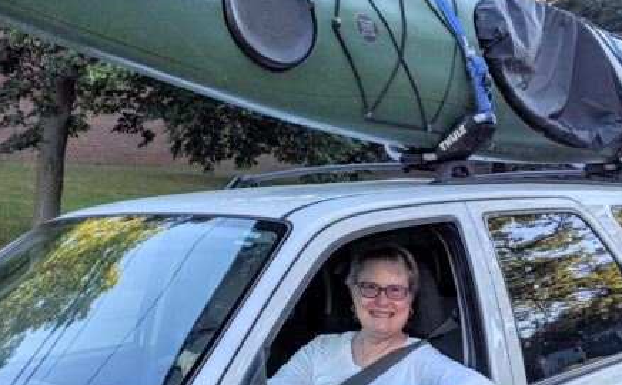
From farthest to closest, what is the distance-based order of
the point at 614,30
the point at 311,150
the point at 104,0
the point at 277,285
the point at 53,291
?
the point at 614,30 > the point at 311,150 > the point at 104,0 > the point at 53,291 > the point at 277,285

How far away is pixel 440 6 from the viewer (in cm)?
389

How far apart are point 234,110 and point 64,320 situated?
31.6 feet

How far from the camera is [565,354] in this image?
259 centimetres

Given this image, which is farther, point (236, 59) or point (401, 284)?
point (236, 59)

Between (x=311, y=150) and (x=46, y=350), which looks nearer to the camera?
(x=46, y=350)

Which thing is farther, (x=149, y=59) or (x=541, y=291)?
(x=149, y=59)

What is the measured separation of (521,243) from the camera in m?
2.63

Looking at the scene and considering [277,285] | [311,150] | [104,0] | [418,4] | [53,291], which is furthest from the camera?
[311,150]

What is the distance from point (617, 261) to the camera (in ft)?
9.73

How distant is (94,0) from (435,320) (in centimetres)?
176

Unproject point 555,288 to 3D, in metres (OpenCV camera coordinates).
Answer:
(0.78, 0.31, 2.67)

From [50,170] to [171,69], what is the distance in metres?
10.1

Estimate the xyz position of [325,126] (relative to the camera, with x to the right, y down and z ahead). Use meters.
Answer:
(0.07, -0.29, 3.71)

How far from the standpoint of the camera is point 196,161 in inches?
547

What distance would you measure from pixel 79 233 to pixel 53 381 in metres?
0.70

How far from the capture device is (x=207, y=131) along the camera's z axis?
1242cm

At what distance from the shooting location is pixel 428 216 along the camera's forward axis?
2.40 meters

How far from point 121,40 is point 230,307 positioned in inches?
66.3

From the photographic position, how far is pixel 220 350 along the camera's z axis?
6.00ft

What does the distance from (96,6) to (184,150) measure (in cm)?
1071

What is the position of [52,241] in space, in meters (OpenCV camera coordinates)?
(-0.83, 0.16, 2.65)

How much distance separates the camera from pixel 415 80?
3.71m
